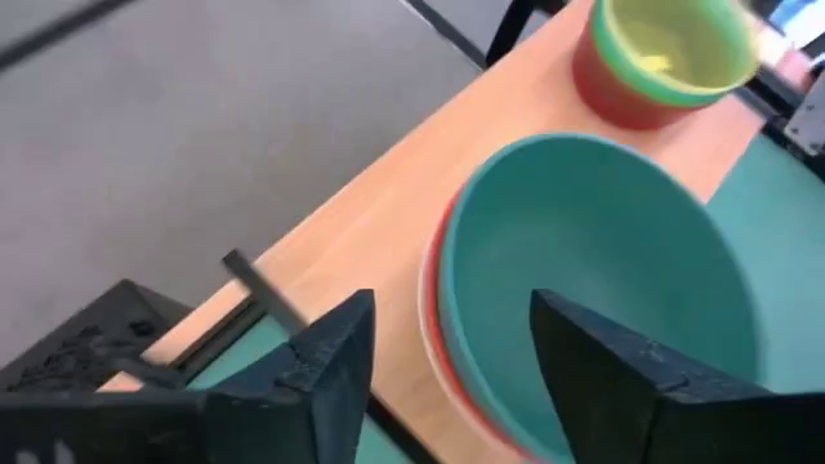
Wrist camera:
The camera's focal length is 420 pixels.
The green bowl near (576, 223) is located 15 cm from the end effector's fingertips.
